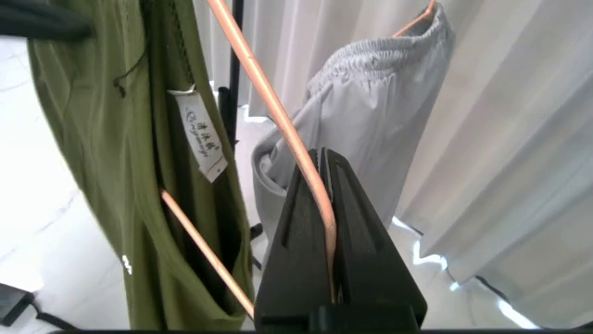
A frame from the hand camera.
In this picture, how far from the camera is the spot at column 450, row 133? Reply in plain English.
The spot at column 450, row 133 sits 1057 mm from the camera.

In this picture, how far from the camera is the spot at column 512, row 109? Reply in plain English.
The spot at column 512, row 109 sits 872 mm from the camera.

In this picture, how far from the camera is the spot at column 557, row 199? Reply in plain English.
The spot at column 557, row 199 sits 872 mm from the camera.

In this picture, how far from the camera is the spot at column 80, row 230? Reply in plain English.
The spot at column 80, row 230 sits 1161 mm from the camera.

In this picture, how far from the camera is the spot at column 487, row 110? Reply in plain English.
The spot at column 487, row 110 sits 934 mm from the camera.

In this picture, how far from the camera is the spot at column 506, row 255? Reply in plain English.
The spot at column 506, row 255 sits 1096 mm from the camera.

